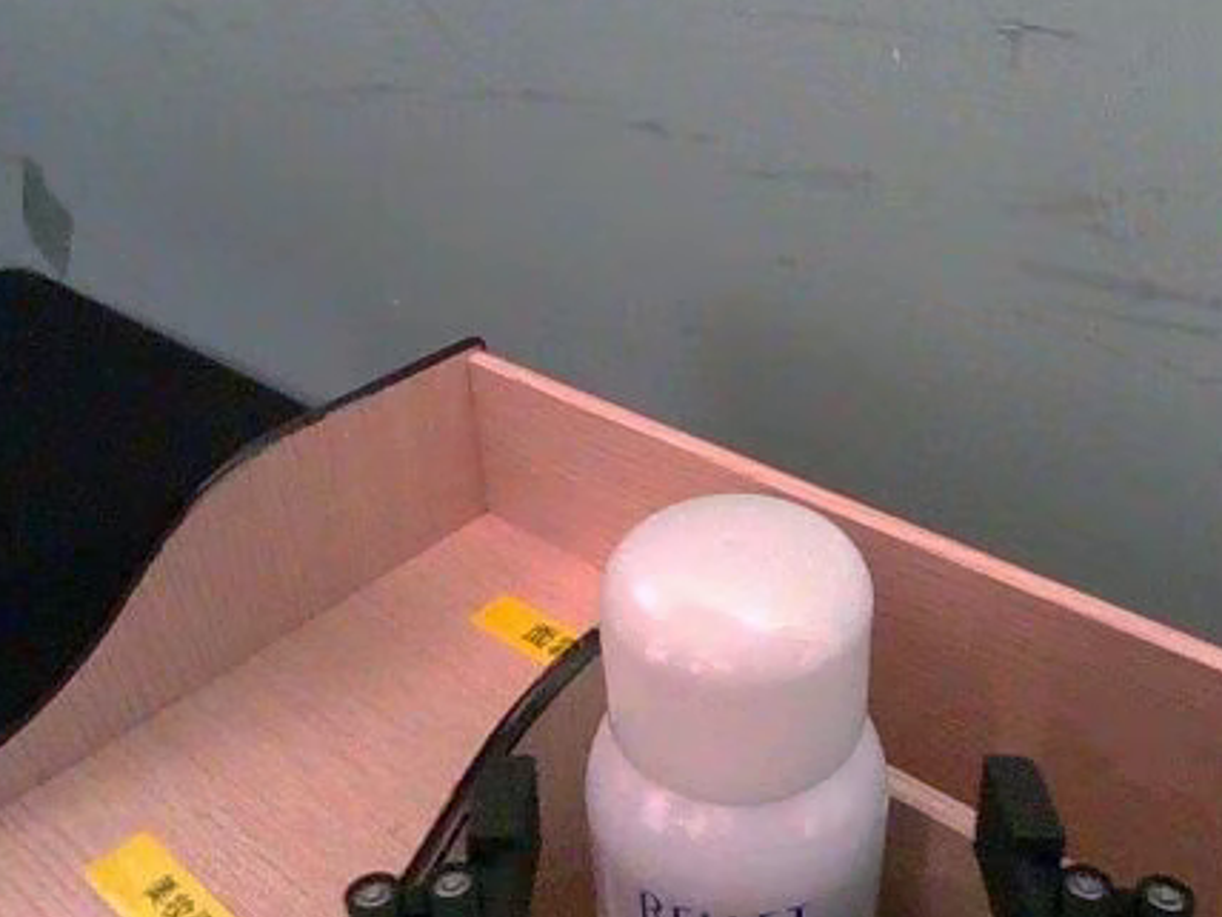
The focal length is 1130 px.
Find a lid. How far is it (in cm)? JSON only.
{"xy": [735, 595], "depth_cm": 13.8}
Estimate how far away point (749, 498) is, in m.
0.156
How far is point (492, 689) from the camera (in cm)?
27.9
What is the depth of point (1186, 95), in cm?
25.8
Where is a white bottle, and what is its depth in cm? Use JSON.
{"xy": [735, 767], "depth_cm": 14.2}
